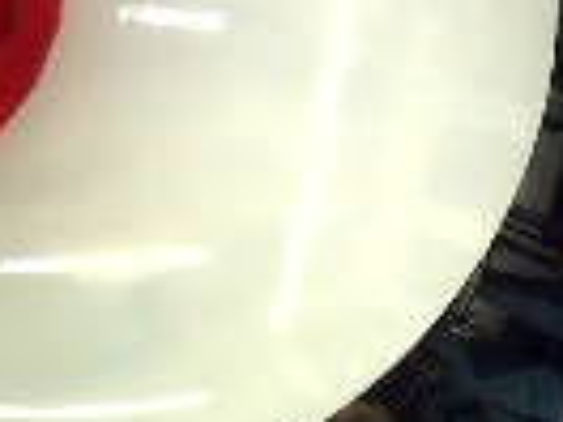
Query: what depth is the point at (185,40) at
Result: In camera coordinates, the point at (185,40) has a depth of 10.5 centimetres.
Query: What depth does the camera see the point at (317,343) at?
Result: The depth at the point at (317,343) is 21.4 centimetres.
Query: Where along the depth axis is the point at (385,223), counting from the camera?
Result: The depth of the point at (385,223) is 20.2 centimetres.
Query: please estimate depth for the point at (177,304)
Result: Seen from the camera, the point at (177,304) lies at a depth of 14.9 centimetres.
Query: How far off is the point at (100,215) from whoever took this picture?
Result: Along the camera's viewing axis, the point at (100,215) is 11.5 centimetres out.
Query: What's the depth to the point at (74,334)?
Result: The point at (74,334) has a depth from the camera of 12.9 centimetres.
